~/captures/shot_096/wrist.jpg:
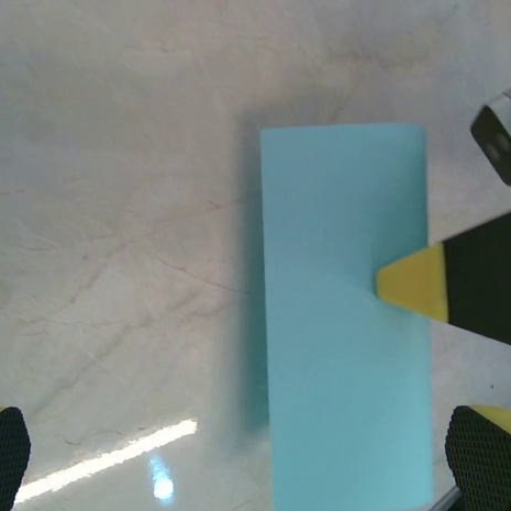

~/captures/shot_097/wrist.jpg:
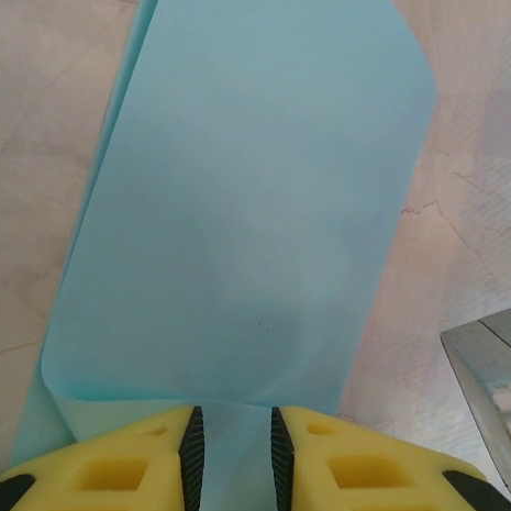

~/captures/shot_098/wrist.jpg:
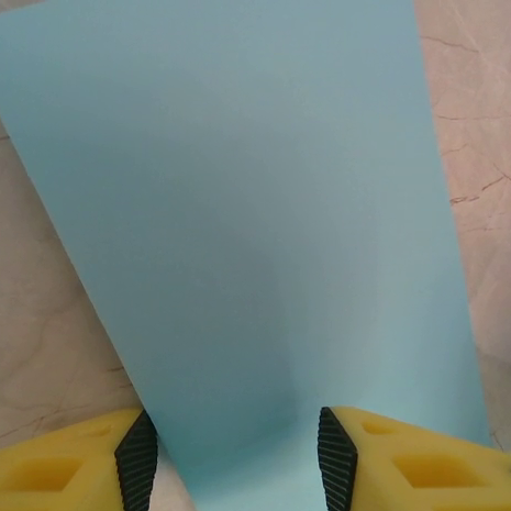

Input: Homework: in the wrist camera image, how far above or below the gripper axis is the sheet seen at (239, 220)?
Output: up by 4.1 cm
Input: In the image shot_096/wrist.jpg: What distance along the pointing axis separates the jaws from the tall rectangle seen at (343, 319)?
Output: 11.4 cm
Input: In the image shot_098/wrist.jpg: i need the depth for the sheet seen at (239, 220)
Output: 9.1 cm
